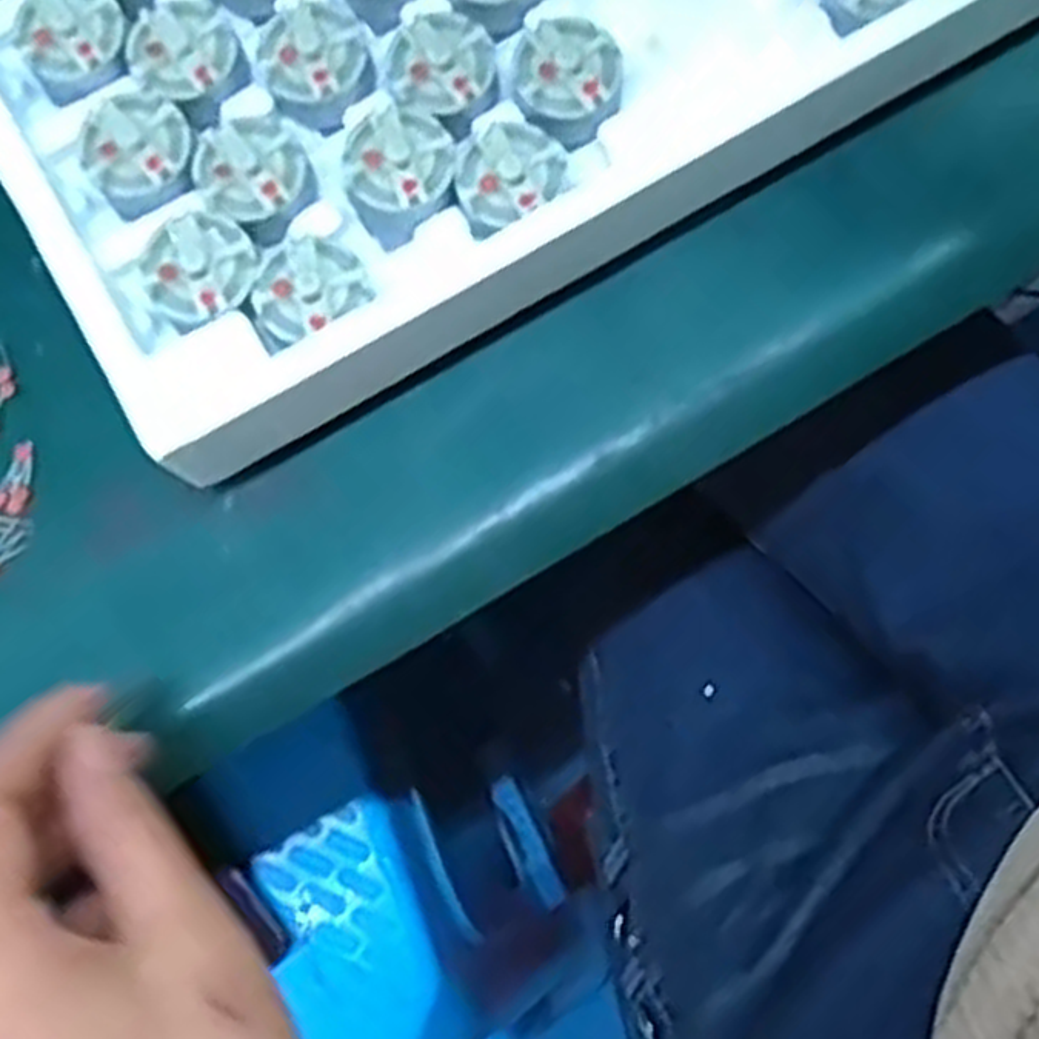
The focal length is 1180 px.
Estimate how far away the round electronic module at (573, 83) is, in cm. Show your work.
Endpoints: (570, 16), (570, 149)
Real size ≈ 3.8 cm
Size in pixels = 149 − 16 = 133 px
Depth = focal length × real size / size in pixels = 1180 × 3.8 / 133 = 33.7 cm
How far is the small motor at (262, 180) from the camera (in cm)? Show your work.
Endpoints: (208, 130), (301, 210)
Real size ≈ 3.5 cm
Size in pixels = √((301 − 208)² + (210 − 130)²) = 123 px
Depth = focal length × real size / size in pixels = 1180 × 3.5 / 123 = 33.6 cm
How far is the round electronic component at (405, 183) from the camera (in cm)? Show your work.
Endpoints: (356, 213), (446, 130)
Real size ≈ 3.5 cm
Size in pixels = √((446 − 356)² + (213 − 130)²) = 122 px
Depth = focal length × real size / size in pixels = 1180 × 3.5 / 122 = 33.9 cm
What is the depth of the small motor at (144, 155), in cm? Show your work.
Endpoints: (133, 91), (133, 220)
Real size ≈ 3.7 cm
Size in pixels = 220 − 91 = 129 px
Depth = focal length × real size / size in pixels = 1180 × 3.7 / 129 = 33.8 cm
